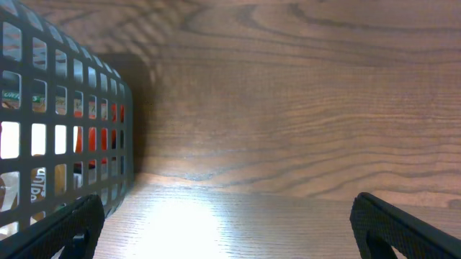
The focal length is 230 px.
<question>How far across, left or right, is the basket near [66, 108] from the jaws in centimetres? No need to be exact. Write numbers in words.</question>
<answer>Left: fifteen centimetres.</answer>
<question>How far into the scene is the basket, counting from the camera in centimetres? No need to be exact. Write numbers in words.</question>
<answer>Twenty-two centimetres.</answer>
